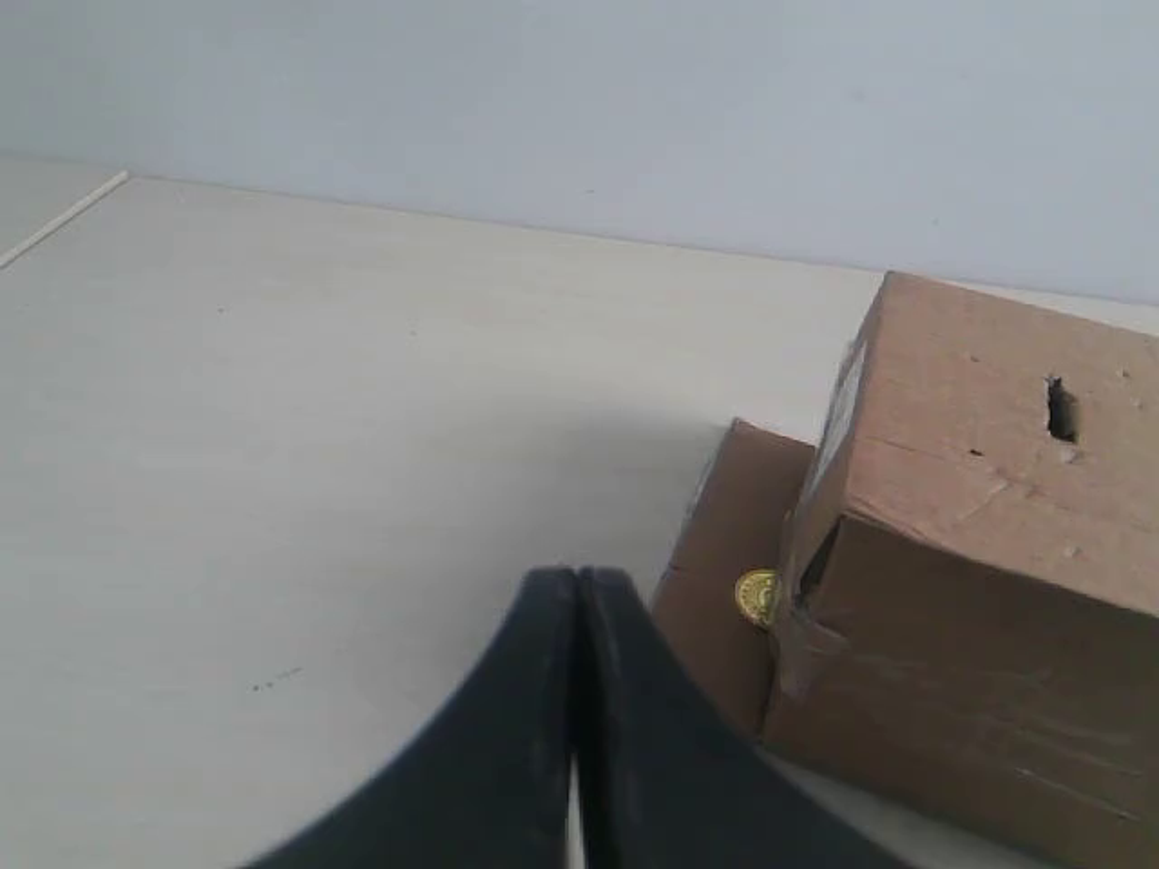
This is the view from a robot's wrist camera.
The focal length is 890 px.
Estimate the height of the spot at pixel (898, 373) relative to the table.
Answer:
Its height is 109 mm.
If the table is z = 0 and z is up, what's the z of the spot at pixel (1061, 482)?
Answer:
It's 109 mm up.
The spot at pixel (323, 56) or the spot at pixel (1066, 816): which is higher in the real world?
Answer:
The spot at pixel (323, 56) is higher.
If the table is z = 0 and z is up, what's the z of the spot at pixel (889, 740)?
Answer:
It's 29 mm up.
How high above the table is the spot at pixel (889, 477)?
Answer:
Its height is 110 mm.
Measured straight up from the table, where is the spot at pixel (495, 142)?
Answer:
Its height is 61 mm.
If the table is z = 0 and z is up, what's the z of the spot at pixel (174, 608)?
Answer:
It's 0 mm up.
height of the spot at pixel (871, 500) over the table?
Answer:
Its height is 110 mm.
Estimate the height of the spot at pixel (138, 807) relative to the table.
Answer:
It's 0 mm up.
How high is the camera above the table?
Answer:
It's 279 mm up.
